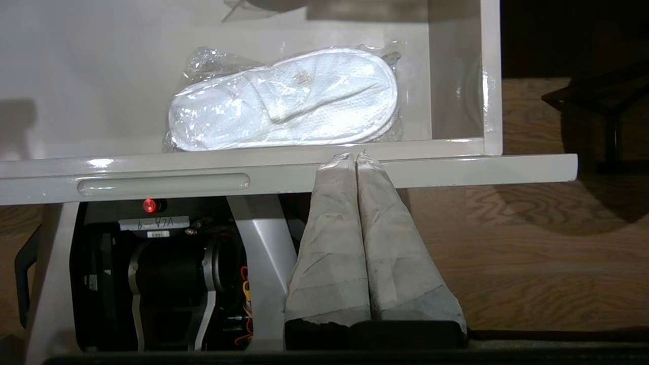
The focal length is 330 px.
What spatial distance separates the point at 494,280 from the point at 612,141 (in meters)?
0.425

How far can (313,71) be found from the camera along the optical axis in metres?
0.366

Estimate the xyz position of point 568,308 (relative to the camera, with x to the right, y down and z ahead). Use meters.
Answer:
(0.598, 0.308, 0.801)

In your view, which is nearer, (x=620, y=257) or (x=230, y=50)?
(x=230, y=50)

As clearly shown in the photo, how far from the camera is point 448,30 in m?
0.327

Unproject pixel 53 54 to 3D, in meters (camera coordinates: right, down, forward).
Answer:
(-0.354, -0.168, 0.411)

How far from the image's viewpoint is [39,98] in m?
0.417

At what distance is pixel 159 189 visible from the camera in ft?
0.716

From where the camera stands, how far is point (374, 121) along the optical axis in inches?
14.55

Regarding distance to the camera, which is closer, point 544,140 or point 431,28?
point 431,28

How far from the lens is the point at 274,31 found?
399 mm

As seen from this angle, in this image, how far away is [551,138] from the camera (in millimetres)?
779

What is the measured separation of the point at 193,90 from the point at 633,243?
1.029 metres

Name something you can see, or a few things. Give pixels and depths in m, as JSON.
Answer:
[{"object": "open drawer", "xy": [304, 174], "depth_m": 0.210}, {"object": "wrapped slippers", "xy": [284, 100], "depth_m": 0.365}]

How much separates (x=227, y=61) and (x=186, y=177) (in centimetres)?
23.5

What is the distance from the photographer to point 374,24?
394 millimetres

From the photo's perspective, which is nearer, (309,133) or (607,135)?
(309,133)

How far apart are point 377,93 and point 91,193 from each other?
283mm
